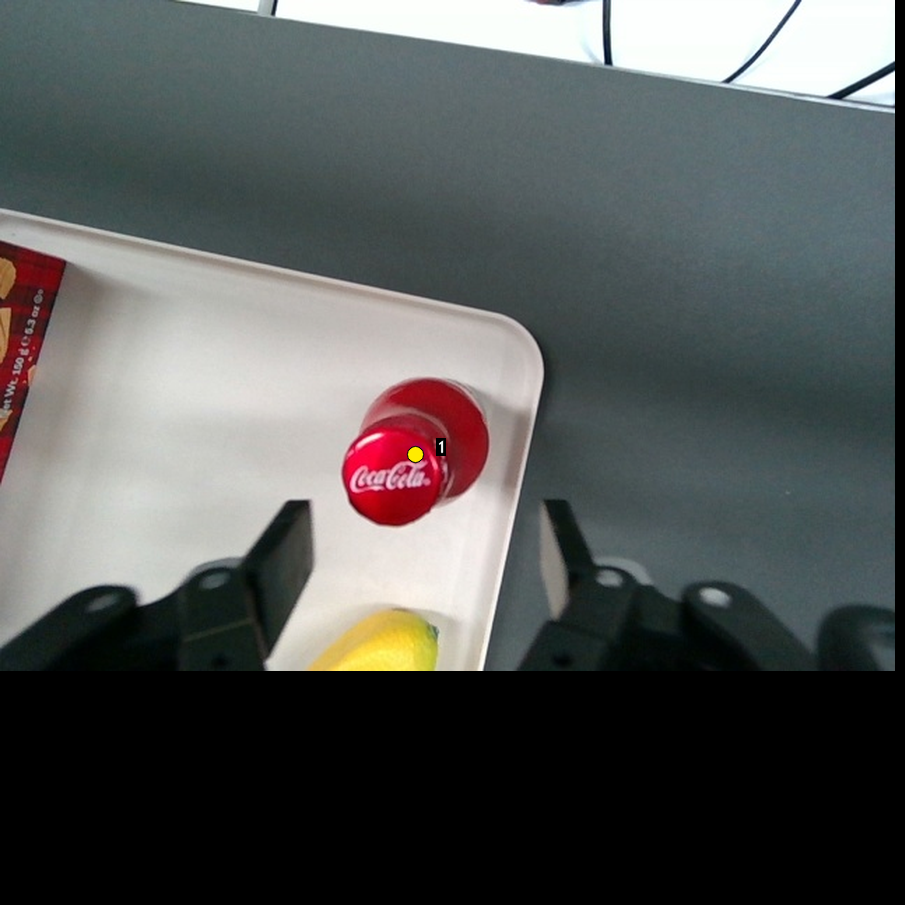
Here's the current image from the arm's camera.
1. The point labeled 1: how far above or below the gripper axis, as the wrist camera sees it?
2.4 centimetres up.
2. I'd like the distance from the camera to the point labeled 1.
Roughly 14.0 centimetres.
